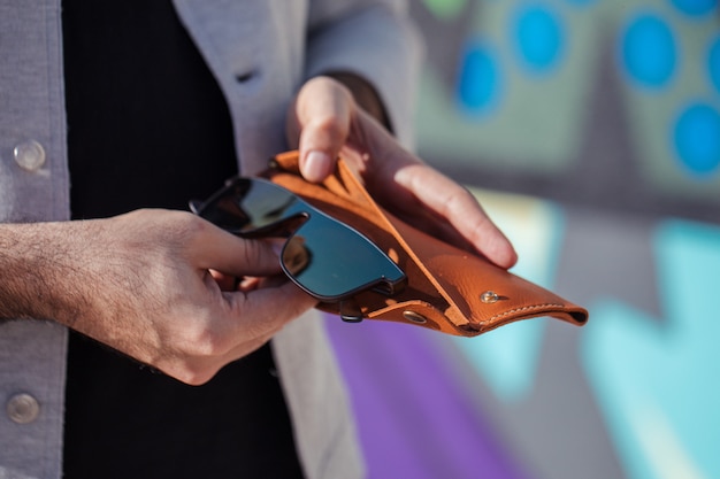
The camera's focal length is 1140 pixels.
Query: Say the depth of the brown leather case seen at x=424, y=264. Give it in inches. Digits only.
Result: 21.5
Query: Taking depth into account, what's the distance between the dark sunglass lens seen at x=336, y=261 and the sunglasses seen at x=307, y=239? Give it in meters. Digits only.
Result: 0.022
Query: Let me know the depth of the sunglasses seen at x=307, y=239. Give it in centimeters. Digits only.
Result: 57.4
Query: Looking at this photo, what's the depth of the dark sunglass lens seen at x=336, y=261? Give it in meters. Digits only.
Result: 0.561
